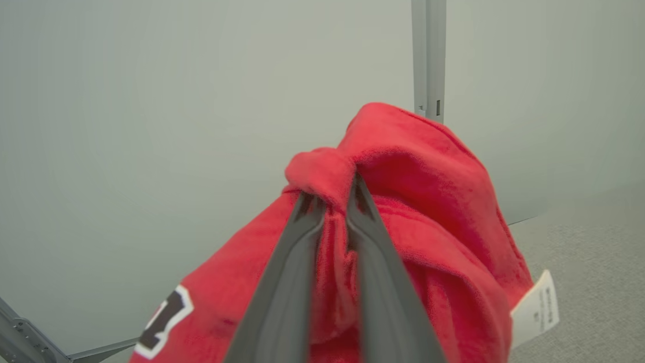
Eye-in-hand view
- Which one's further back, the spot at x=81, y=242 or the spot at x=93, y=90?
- the spot at x=81, y=242
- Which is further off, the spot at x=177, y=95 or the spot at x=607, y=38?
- the spot at x=607, y=38
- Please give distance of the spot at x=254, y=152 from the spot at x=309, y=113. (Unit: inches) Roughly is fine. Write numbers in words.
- five inches
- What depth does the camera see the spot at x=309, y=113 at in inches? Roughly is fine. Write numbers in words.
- twenty-one inches
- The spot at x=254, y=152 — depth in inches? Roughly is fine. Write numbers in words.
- twenty-two inches
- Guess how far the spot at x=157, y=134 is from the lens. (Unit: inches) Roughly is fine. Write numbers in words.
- twenty inches
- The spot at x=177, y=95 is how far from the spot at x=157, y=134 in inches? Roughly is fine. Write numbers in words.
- three inches
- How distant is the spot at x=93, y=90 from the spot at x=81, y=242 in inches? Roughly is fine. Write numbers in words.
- thirteen inches
